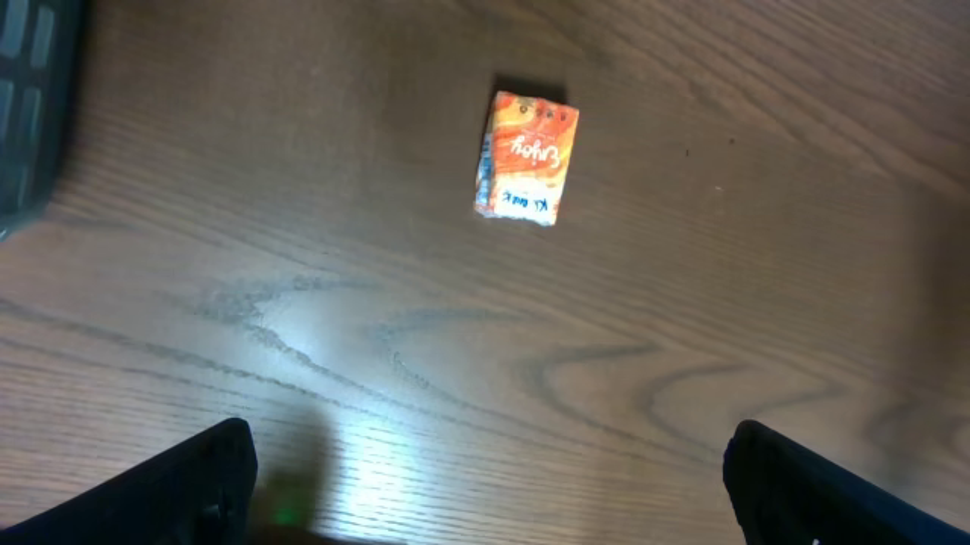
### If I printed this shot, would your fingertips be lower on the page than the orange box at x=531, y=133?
yes

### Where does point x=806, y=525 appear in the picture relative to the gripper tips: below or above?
below

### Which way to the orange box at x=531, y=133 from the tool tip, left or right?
right

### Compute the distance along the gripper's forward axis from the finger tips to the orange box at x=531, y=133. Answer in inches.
9.2 inches

